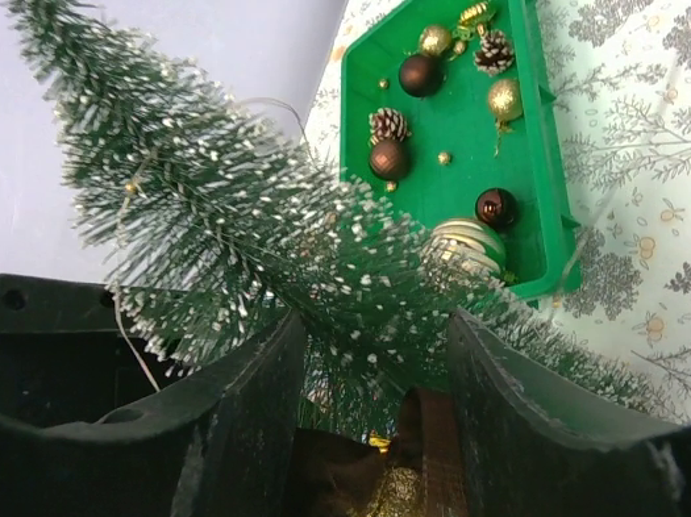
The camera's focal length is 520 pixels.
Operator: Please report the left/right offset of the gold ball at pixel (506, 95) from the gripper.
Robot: 12.0 cm to the right
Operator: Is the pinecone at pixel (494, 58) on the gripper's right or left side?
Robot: right
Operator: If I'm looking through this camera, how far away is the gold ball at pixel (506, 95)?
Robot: 46.7 cm
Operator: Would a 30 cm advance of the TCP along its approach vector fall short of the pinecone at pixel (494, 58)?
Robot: yep
